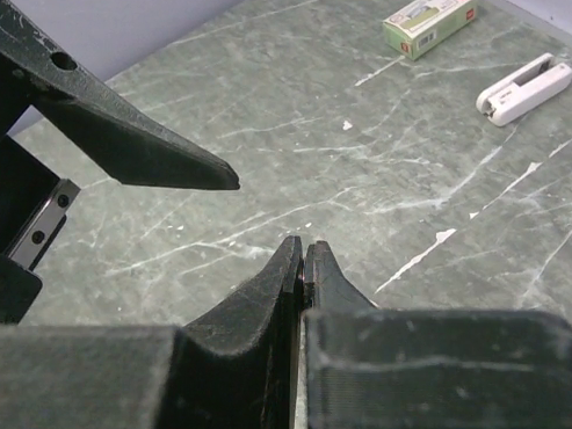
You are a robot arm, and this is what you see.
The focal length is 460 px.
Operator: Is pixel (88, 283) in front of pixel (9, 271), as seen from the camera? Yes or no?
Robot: no
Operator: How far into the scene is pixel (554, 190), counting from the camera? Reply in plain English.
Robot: Its depth is about 42.3 cm.
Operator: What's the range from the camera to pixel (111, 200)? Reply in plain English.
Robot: 56.3 cm.
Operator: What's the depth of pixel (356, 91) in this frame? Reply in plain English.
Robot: Somewhere near 55.4 cm.
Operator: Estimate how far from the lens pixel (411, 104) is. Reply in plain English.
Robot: Approximately 52.1 cm.
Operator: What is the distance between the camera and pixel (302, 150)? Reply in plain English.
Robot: About 52.7 cm.
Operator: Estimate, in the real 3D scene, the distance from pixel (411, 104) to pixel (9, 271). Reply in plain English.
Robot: It's about 44.4 cm.
